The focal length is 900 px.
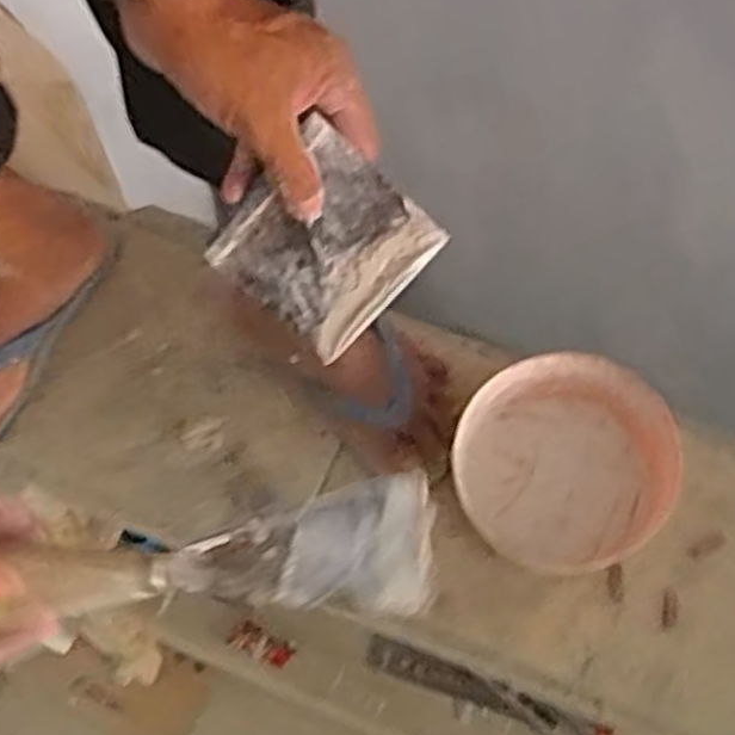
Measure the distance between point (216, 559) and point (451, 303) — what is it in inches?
43.56

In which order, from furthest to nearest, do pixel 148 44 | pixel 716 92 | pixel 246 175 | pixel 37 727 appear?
pixel 37 727, pixel 716 92, pixel 246 175, pixel 148 44

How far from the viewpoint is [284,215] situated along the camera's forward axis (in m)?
0.484

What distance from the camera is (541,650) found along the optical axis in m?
0.690

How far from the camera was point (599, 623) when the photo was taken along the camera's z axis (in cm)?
69.3

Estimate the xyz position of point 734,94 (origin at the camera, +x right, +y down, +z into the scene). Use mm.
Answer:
(455, -336, 1091)

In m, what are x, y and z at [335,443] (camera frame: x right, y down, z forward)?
(-0.024, 0.067, 0.787)

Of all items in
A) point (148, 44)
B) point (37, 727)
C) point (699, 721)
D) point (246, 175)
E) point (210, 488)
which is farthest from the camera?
point (37, 727)

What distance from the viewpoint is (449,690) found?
5.584 feet

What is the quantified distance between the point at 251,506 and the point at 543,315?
77.3 cm

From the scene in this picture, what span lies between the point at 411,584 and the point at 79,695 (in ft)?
5.350

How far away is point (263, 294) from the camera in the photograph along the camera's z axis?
1.643 ft

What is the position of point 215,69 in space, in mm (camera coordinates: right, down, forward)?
(-63, -127, 420)

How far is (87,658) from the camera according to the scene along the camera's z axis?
1890 mm

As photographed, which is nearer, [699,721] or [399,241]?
[399,241]

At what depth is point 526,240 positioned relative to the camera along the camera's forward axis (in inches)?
53.20

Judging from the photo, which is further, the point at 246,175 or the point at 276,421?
the point at 276,421

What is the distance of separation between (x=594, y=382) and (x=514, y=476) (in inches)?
4.29

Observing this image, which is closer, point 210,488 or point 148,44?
point 148,44

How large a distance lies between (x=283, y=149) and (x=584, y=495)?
0.424 meters

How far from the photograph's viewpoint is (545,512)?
743 millimetres

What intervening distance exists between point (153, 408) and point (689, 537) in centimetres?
48.1

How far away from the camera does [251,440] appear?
2.641 ft
